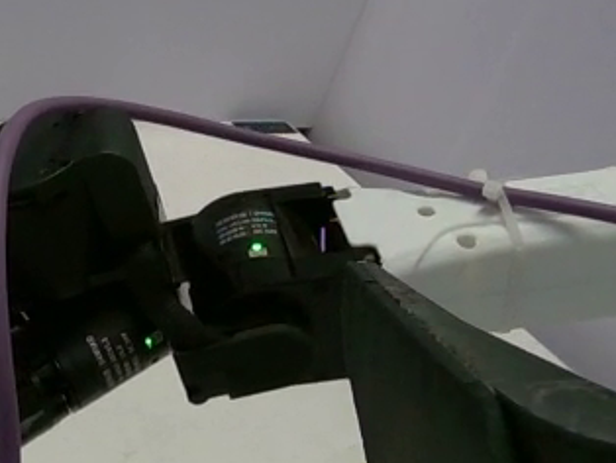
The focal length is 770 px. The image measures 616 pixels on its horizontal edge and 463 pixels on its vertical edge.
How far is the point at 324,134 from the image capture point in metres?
1.25

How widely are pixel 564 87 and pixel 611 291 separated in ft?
2.21

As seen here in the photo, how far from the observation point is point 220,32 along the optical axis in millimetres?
1026

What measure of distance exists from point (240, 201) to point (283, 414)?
15.47 inches

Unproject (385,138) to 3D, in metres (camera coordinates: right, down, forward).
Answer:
(0.110, -0.138, 1.165)

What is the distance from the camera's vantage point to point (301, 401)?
71.3 centimetres

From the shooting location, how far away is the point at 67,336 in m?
0.28

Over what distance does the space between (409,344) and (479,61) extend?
983 millimetres

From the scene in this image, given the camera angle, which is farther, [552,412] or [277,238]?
[277,238]

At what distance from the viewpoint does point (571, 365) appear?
984 mm

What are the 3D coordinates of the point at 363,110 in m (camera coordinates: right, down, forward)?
(0.081, -0.183, 1.189)

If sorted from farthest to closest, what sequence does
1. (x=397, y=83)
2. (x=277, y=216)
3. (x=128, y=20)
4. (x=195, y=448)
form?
1. (x=397, y=83)
2. (x=128, y=20)
3. (x=195, y=448)
4. (x=277, y=216)

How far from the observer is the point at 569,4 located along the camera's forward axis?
95.2 cm

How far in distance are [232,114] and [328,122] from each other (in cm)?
17.5

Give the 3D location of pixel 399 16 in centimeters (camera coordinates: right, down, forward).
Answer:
(12.7, -30.8, 112.7)

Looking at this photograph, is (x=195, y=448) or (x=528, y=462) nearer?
(x=528, y=462)

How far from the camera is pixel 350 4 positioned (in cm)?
114.7

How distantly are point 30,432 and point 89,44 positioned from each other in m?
0.71

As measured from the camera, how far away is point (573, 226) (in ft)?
1.08

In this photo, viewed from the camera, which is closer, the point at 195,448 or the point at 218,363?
the point at 218,363

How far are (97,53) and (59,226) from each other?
2.380ft

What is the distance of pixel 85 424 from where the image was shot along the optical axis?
58.8cm

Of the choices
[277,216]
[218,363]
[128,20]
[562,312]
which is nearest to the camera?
[218,363]
